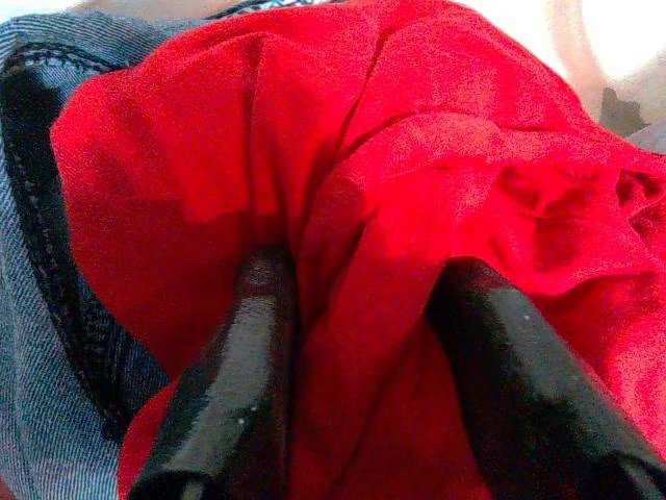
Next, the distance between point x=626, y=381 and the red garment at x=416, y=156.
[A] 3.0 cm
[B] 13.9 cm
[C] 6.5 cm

C

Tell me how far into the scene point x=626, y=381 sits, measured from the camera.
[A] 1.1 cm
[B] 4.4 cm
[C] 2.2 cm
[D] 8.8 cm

D

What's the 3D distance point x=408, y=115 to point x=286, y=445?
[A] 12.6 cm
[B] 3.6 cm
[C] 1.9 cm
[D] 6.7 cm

D

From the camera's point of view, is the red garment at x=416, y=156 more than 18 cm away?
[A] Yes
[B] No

B

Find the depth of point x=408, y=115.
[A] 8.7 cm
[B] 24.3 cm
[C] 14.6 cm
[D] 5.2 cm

A

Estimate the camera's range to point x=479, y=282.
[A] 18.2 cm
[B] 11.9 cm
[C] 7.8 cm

C

